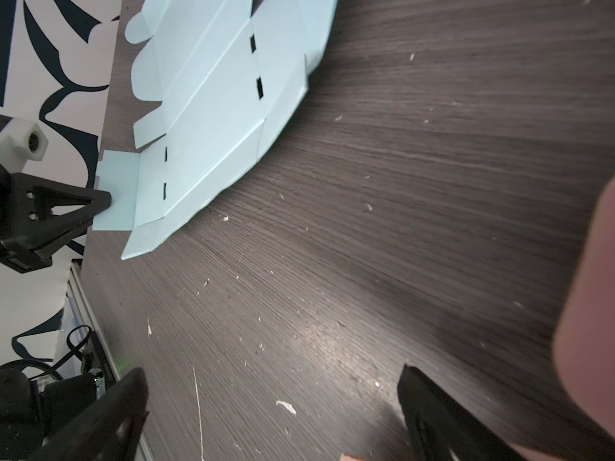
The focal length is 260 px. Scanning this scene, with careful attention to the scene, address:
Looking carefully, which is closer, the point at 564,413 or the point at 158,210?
the point at 564,413

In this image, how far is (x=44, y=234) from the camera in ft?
0.677

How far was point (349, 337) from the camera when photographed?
142 mm

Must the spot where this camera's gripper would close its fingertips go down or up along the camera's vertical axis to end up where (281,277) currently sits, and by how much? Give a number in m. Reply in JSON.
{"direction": "up", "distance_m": 0.022}

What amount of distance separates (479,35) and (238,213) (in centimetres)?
16.3

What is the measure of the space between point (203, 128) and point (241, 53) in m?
0.068

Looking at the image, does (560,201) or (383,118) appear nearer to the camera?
(560,201)

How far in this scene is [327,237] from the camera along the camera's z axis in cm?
15.4

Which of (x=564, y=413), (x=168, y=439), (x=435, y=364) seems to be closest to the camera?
(x=564, y=413)

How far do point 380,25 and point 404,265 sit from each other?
0.389 ft

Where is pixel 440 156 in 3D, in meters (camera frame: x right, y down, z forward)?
(0.058, -0.031, 0.124)

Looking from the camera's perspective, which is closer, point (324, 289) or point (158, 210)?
point (324, 289)

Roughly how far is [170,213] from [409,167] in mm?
214

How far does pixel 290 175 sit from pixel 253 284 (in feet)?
0.255

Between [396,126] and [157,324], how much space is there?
0.948 feet

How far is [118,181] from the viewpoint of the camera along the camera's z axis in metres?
0.268

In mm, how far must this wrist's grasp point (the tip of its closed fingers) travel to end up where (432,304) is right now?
77

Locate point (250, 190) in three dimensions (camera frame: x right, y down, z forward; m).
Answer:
(-0.045, -0.029, 0.193)

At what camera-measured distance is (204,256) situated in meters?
0.222

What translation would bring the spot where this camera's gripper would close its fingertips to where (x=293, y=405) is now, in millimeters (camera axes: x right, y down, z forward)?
(4, 51, 67)

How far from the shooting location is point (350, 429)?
0.456ft

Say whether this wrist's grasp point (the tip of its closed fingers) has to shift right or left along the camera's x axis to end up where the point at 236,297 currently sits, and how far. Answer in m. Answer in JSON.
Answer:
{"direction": "left", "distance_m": 0.043}

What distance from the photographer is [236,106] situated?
20.3cm

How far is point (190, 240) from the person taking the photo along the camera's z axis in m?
0.237

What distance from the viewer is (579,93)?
0.102 metres

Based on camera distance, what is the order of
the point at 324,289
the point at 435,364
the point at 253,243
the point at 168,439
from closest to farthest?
the point at 435,364 → the point at 324,289 → the point at 253,243 → the point at 168,439

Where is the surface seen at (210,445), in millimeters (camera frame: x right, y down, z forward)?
(-80, 166, 202)
